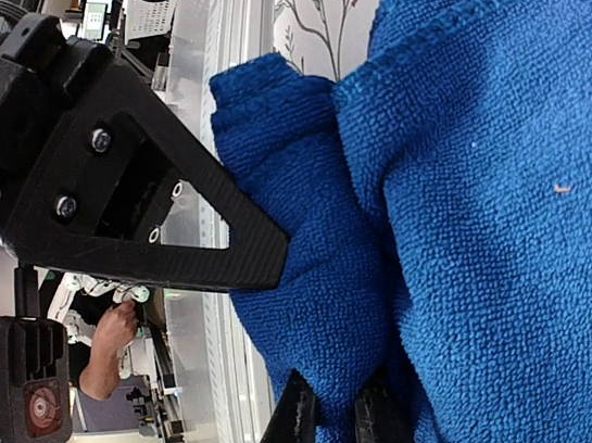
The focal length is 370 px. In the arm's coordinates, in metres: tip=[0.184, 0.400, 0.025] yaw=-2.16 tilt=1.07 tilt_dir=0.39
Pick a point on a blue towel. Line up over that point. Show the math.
Blue towel: pixel (507, 119)
Going straight down, the gripper lands at: (336, 380)
Gap right in the picture ≈ 0.046 m
Gap up in the picture ≈ 0.063 m
Picture right, in the arm's axes = (cos(yaw), sin(yaw)) = (cos(-2.16), sin(-2.16)) = (-0.556, -0.831)
Picture up, in the arm's axes = (-sin(yaw), cos(yaw)) = (0.831, -0.556)
Move = gap right · picture right + gap up · picture up = 0.046 · (-0.556, -0.831) + 0.063 · (0.831, -0.556) = (0.027, -0.073) m
Goal = tip + move = (0.184, 0.400) + (0.027, -0.073) = (0.211, 0.327) m
Length of the move = √(0.027² + (-0.073)²) = 0.078 m
Lined up before the move (within 0.02 m)? 0.078 ≥ 0.02, so no
